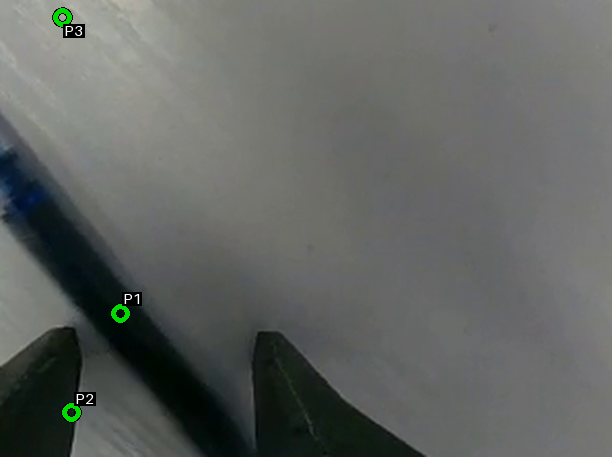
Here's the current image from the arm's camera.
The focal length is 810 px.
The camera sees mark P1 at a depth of 0.141 m.
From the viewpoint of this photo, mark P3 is 0.126 m away.
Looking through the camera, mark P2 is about 0.133 m away.
